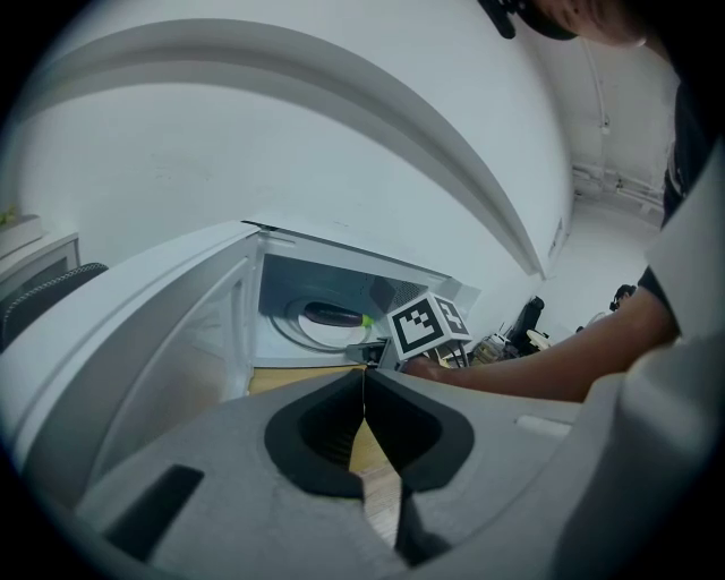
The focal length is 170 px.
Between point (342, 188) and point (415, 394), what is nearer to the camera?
point (415, 394)

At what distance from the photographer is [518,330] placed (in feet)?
6.876

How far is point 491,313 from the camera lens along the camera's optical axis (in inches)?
64.57

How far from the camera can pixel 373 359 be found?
0.237 meters

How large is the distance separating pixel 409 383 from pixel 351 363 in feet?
0.943

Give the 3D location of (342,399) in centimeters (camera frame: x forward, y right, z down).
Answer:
(8.1, -1.1, 6.0)

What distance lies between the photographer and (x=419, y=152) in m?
0.600

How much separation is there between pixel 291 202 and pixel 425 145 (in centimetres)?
61.0

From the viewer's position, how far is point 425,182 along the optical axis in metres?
0.676

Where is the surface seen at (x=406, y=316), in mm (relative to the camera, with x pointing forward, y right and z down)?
(206, 53, 36)

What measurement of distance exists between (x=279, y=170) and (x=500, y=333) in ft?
9.676

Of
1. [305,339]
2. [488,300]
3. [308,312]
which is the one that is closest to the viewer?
[305,339]

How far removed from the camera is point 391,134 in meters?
0.526

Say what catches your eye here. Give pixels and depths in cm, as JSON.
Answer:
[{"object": "eggplant", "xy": [331, 313], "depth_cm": 39.5}, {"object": "turntable", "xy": [297, 331], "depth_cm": 34.0}]

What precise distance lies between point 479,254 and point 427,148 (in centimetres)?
81.0

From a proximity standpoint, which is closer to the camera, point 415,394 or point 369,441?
point 415,394

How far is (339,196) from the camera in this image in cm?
57.5

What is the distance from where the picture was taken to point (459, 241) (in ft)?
3.051
